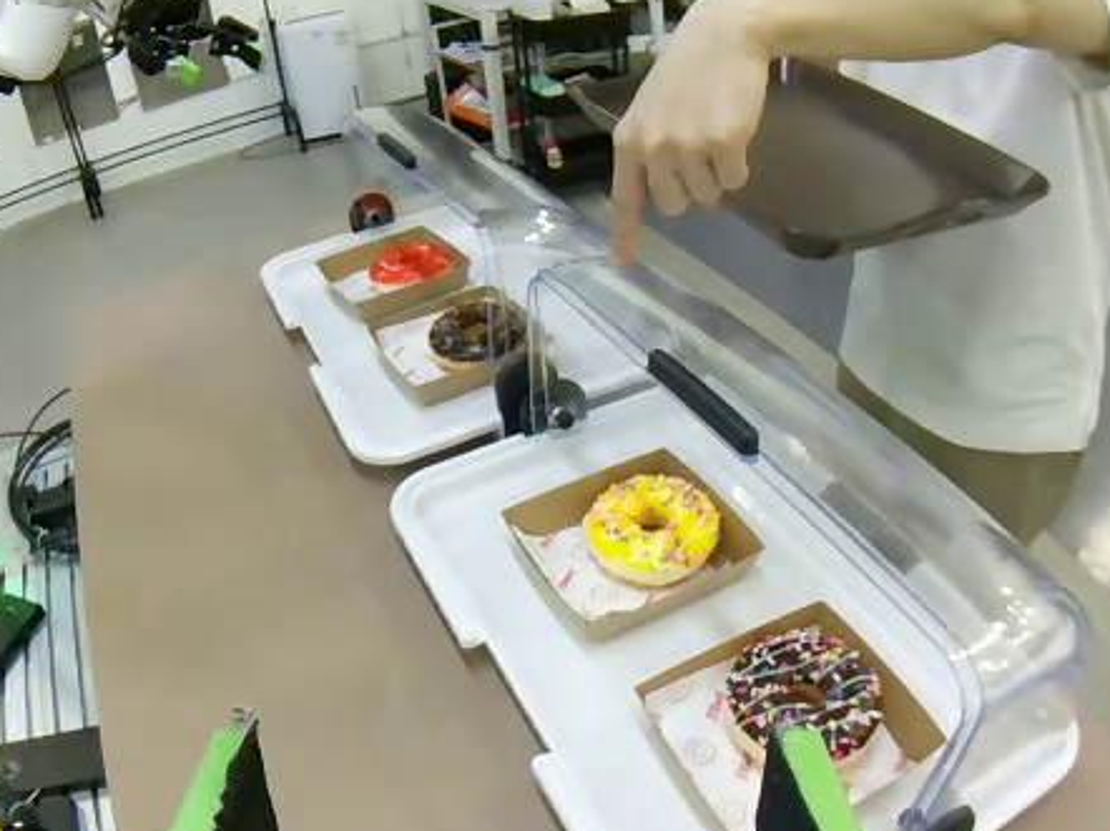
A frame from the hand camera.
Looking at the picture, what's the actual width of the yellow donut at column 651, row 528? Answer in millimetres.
About 91 mm, judging by the image.
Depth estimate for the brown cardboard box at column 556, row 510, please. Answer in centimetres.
About 68.5 cm.
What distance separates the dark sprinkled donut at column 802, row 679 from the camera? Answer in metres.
I'd estimate 0.514 m.
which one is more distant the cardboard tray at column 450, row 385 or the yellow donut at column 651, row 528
The cardboard tray sits farther back.
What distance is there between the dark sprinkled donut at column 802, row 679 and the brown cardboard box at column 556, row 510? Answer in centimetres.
23.7 cm or so.
